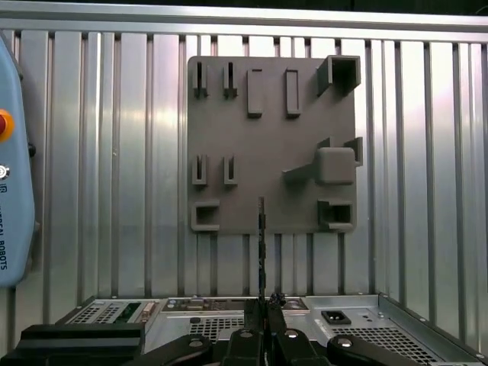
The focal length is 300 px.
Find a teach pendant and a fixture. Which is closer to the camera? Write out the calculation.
Teach pendant: pixel (11, 191), depth ≈ 31.6 cm
Fixture: pixel (268, 152), depth ≈ 36.9 cm
Depths: 31.6 < 36.9
Answer: teach pendant
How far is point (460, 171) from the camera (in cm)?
38.8
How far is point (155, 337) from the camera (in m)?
0.259
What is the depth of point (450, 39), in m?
0.394
